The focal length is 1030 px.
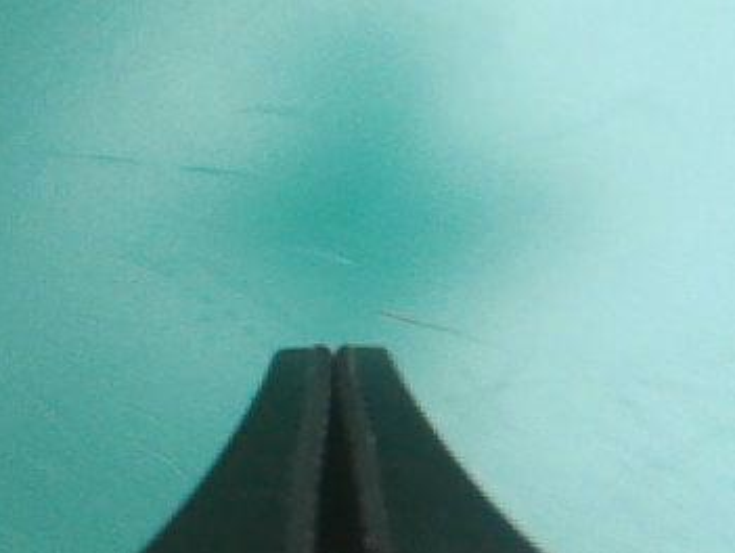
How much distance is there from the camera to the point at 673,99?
203 mm

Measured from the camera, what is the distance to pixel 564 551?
231 mm

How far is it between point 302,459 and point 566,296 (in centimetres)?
13.1

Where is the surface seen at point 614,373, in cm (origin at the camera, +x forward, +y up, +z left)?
(22.2, -2.0, -5.1)

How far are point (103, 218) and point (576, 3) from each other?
0.341 ft

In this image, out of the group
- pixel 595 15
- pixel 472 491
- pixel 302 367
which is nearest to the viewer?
pixel 472 491

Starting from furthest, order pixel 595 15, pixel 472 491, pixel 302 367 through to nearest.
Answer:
pixel 595 15 → pixel 302 367 → pixel 472 491

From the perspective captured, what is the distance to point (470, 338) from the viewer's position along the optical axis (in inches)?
8.59

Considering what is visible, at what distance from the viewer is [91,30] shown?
0.651 ft

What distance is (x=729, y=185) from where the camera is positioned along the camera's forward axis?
0.209m

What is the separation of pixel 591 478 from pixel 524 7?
100mm

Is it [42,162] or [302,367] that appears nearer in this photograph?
[302,367]

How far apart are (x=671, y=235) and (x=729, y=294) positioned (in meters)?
0.017

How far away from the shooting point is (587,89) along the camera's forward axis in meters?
0.202

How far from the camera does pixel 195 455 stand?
0.225 metres

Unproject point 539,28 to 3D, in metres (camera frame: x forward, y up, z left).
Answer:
(0.198, 0.048, -0.033)

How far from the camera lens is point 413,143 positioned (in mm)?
206

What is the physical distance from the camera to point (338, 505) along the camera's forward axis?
0.104 metres

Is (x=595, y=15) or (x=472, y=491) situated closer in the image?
(x=472, y=491)

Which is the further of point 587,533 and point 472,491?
point 587,533

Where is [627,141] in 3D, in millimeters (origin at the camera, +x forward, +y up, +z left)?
(206, 27, -51)

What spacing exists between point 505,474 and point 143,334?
82 mm

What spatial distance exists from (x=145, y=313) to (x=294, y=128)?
0.050 m
